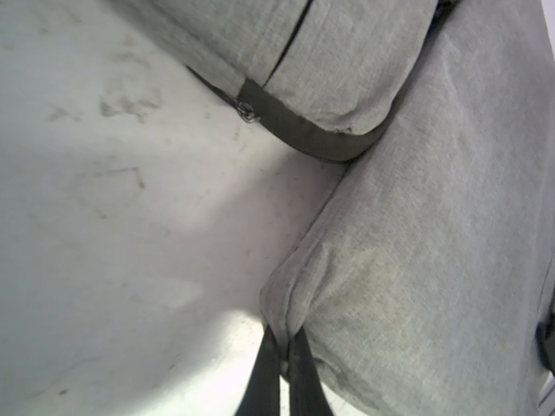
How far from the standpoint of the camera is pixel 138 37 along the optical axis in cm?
9.9

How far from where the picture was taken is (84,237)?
0.09 m

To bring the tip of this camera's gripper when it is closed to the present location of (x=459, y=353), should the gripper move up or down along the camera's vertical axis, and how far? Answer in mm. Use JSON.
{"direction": "down", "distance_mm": 27}

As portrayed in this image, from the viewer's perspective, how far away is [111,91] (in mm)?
96

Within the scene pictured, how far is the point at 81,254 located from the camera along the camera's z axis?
0.303 feet

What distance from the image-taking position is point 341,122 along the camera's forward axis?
103mm

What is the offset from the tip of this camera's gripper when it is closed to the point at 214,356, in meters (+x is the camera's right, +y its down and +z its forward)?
(-0.035, 0.018, 0.019)

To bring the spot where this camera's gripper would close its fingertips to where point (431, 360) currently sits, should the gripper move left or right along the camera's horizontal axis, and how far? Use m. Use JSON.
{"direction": "right", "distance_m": 0.074}

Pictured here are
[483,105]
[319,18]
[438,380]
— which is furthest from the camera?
[483,105]

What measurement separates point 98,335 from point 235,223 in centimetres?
6.7

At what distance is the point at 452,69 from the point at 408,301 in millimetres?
123

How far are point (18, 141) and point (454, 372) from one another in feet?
0.72

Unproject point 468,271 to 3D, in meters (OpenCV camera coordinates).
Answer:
(0.111, 0.035, 0.130)

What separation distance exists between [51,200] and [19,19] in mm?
60

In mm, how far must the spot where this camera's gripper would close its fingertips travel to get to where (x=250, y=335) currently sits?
35

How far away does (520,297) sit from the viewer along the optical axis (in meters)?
0.16

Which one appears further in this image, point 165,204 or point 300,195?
point 300,195

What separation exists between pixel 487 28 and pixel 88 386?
275mm

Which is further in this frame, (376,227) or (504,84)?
(504,84)

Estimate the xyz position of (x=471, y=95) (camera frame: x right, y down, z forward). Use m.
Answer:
(0.118, -0.064, 0.135)

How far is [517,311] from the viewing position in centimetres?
16.0

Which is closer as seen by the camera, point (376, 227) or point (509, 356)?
point (376, 227)

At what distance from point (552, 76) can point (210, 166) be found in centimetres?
29.7

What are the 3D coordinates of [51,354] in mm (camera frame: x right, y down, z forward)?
(-82, 50, 89)

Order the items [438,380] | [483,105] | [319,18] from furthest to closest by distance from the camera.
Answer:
[483,105]
[438,380]
[319,18]

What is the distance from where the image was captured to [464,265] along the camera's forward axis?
128mm

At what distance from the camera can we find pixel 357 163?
11.4cm
